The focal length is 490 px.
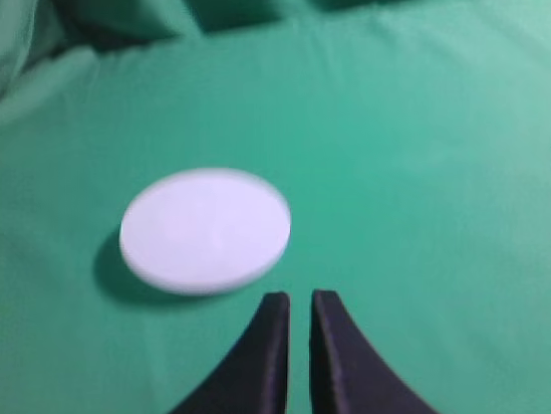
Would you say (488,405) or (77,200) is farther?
(77,200)

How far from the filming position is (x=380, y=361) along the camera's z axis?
0.087m

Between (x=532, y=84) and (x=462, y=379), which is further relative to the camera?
(x=532, y=84)

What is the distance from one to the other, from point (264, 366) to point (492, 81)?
48.2cm

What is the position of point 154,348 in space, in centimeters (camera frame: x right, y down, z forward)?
(-6.9, 8.0, 28.7)

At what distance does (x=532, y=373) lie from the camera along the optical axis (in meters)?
0.246

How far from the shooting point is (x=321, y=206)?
36.9 centimetres

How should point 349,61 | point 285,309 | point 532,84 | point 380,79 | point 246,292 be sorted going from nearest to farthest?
point 285,309
point 246,292
point 532,84
point 380,79
point 349,61

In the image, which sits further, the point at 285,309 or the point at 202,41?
the point at 202,41

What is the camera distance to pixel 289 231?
1.143 ft

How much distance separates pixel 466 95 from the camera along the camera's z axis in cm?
47.1

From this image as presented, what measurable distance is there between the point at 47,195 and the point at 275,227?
203mm

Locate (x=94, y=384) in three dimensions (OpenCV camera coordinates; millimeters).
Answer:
(-97, 95, 273)

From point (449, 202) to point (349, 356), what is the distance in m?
0.291

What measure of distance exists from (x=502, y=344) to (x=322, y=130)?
0.253 meters

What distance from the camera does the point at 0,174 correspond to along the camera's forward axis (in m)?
0.456

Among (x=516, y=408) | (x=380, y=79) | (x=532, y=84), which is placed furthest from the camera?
(x=380, y=79)

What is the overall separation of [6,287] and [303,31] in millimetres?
481

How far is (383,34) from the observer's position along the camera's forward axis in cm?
61.4

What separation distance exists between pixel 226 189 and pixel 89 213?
4.30 inches

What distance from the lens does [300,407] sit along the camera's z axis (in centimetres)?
24.8

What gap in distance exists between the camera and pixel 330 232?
1.132 ft

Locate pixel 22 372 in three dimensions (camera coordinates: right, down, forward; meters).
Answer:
(-0.140, 0.092, 0.284)
